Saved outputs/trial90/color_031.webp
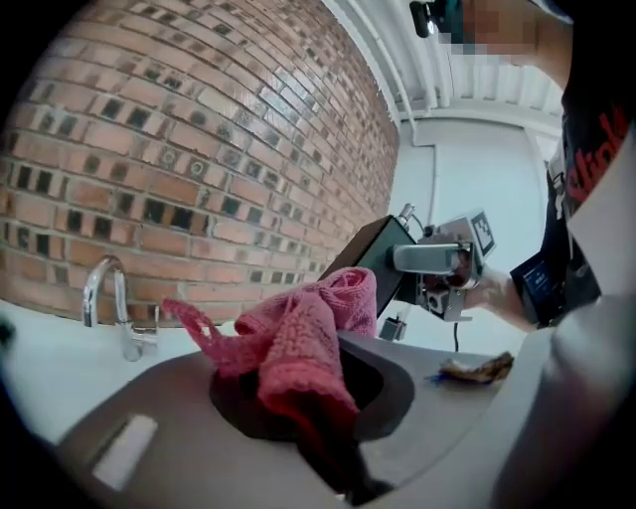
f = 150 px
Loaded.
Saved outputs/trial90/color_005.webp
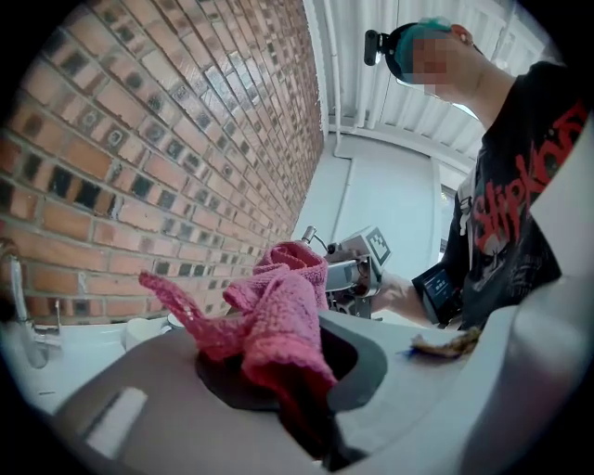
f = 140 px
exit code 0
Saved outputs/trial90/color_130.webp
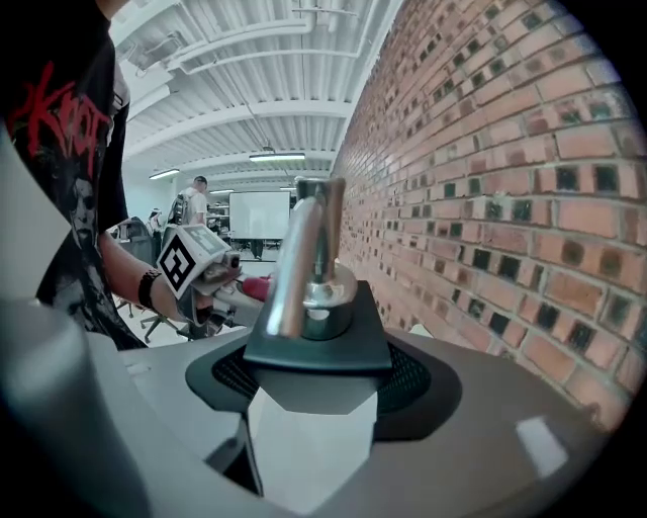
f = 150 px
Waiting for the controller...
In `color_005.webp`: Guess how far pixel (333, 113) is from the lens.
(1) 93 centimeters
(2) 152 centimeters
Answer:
2
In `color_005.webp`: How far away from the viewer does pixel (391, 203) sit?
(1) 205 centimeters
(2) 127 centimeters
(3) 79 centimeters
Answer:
2
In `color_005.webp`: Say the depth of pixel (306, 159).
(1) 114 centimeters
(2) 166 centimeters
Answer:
1
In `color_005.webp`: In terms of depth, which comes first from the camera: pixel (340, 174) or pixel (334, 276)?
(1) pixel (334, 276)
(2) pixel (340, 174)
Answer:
1
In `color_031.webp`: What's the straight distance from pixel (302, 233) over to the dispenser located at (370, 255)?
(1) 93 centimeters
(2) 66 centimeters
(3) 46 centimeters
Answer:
3
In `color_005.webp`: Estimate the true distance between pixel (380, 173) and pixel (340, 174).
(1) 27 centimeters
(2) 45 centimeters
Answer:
2
